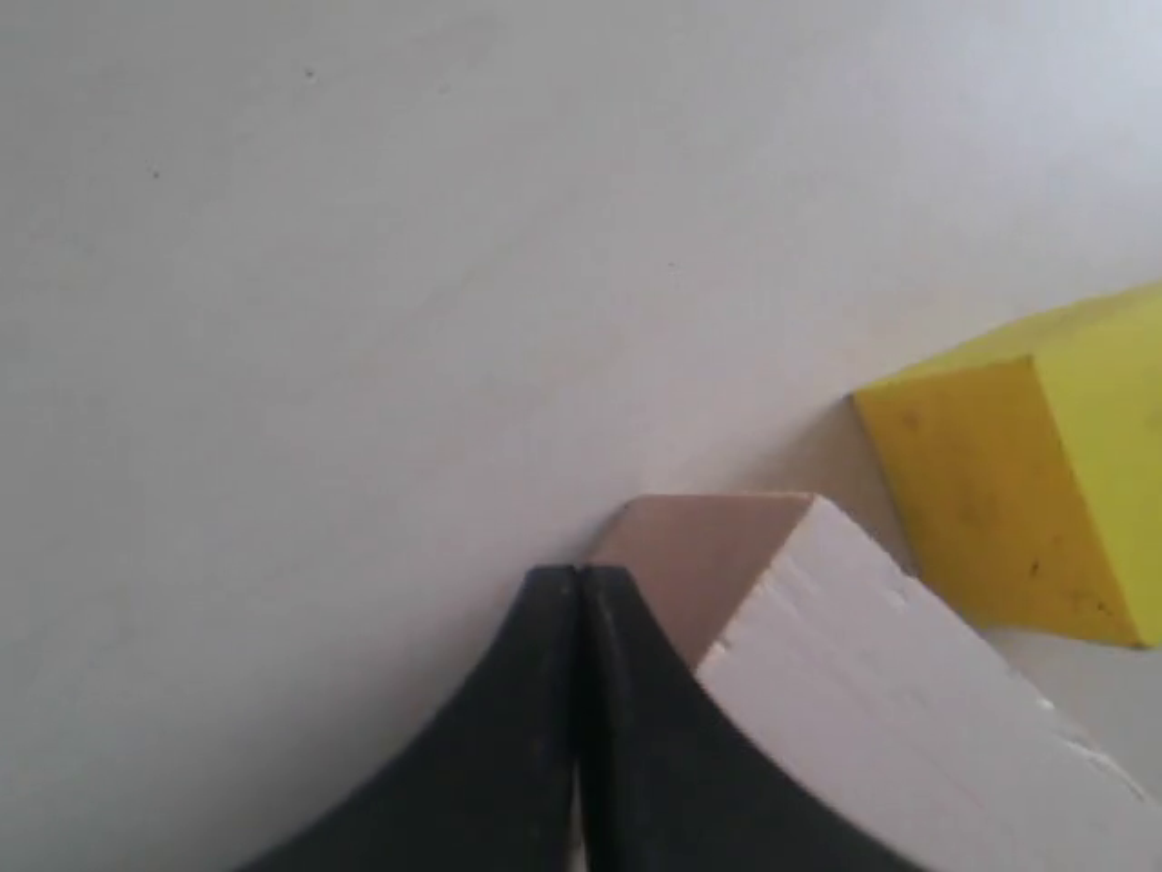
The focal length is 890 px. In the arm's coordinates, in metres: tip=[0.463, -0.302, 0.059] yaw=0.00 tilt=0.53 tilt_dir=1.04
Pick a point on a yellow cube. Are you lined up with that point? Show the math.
Yellow cube: at (1019, 444)
Spot straight below the gripper: (482, 572)
Gap right in the image ~ 0.100 m
Gap up in the image ~ 0.027 m
Image right, in the arm's axes = (cos(yaw), sin(yaw)) = (cos(0.00), sin(0.00)) = (1.000, 0.000)
Image up, in the arm's axes = (-sin(yaw), cos(yaw)) = (0.000, 1.000)
Move = gap right * image right + gap up * image up = 0.100 * (1.000, 0.000) + 0.027 * (0.000, 1.000) = (0.100, 0.027) m
Target = tip + move = (0.463, -0.302) + (0.100, 0.027) = (0.563, -0.275) m
Distance to move = sqrt(0.100**2 + 0.027**2) = 0.104 m
Lined up (within 0.02 m)? 0.104 >= 0.02, so no
